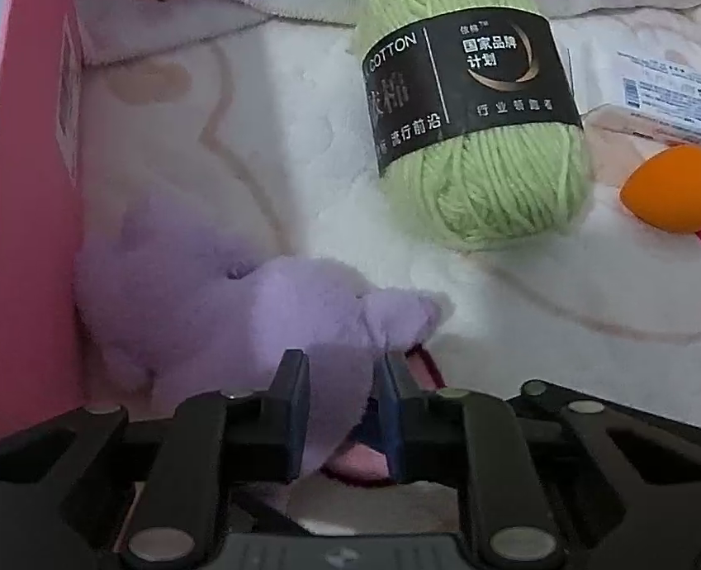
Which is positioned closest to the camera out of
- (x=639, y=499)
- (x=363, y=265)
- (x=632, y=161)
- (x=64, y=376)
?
(x=639, y=499)

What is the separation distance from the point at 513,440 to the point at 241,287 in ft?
0.377

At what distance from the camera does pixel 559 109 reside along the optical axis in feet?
0.628

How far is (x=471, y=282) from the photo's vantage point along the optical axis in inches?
9.19

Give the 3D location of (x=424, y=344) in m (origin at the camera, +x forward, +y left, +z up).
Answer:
(0.222, -0.027, -0.022)

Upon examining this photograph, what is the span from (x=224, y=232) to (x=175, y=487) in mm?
146

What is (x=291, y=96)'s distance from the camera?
243 mm

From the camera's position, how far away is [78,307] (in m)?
0.183

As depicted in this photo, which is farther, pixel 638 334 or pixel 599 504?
pixel 638 334

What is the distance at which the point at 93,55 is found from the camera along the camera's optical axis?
223 millimetres

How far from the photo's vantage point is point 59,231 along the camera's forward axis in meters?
0.165

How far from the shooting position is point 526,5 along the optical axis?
0.640ft

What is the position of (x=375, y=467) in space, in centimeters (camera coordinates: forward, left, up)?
(20.4, -0.9, -6.3)

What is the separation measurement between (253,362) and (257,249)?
0.181 feet

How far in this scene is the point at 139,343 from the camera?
18.0cm

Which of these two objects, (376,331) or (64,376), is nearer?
(64,376)

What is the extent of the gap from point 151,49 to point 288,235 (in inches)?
3.93

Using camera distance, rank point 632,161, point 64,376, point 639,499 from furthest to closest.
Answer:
point 632,161, point 64,376, point 639,499

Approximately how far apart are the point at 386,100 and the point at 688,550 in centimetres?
17.6

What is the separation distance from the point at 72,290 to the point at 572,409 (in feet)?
0.492

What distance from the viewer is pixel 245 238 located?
21.8cm

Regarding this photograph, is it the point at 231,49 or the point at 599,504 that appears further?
the point at 231,49

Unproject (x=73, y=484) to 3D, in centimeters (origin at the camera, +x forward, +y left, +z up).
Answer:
(7.1, 3.5, -2.6)
